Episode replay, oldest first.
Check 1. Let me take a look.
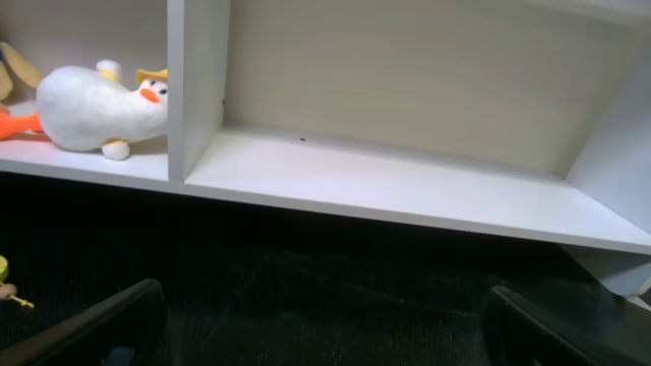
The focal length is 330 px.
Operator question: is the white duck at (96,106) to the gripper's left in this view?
Yes.

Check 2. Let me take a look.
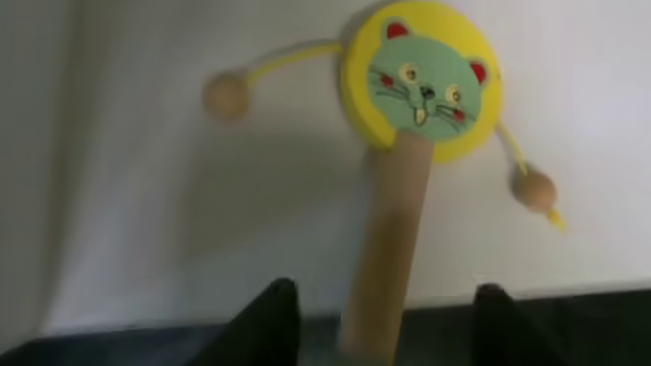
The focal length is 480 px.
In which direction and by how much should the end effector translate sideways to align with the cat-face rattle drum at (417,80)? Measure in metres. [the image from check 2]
right by 0.004

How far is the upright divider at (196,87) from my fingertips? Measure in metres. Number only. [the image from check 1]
0.259

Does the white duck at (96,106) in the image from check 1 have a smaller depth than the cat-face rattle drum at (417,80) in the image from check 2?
No.

